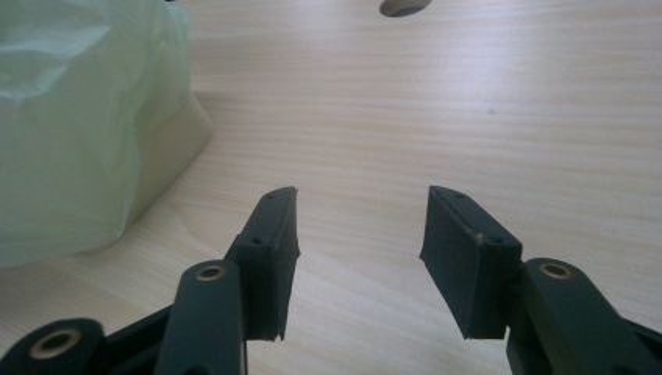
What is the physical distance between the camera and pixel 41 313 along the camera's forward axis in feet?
0.735

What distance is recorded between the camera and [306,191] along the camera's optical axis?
22.0 centimetres

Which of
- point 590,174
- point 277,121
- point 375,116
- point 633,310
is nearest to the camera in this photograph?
point 633,310

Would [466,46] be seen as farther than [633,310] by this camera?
Yes

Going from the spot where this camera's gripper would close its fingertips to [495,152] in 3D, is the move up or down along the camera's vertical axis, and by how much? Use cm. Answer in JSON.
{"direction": "up", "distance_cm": 2.7}

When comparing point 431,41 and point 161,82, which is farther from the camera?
point 431,41

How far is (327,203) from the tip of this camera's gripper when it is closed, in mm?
97

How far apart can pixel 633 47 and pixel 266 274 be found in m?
0.269

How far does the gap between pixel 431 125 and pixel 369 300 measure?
0.121 m

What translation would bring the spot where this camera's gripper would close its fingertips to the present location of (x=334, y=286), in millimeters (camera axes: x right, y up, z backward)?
(-7, -45, -64)

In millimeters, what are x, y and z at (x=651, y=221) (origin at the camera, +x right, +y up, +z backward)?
(144, -15, -151)

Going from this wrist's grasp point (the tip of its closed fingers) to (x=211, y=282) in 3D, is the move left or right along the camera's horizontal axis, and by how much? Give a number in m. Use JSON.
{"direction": "left", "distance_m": 0.032}

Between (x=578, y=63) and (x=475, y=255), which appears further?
(x=578, y=63)

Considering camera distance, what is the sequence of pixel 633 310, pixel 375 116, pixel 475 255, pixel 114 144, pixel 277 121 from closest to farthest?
pixel 475 255
pixel 633 310
pixel 114 144
pixel 375 116
pixel 277 121

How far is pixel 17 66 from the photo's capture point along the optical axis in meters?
0.154

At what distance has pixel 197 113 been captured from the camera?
26.7 cm

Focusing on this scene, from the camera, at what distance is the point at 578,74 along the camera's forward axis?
212mm

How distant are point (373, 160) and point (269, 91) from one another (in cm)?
13.5

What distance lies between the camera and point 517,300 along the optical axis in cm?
7.1

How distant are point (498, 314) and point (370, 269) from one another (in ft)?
0.338

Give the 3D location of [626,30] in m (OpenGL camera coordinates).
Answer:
(0.195, 0.104, -0.222)

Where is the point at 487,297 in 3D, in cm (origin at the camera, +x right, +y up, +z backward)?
(3.5, -2.4, -7.4)

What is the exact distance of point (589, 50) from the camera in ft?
0.726

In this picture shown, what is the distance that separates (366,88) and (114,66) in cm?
16.7

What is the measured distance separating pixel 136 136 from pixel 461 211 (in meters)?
0.216

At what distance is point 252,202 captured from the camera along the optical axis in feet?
0.748

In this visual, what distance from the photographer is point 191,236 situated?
22.5cm
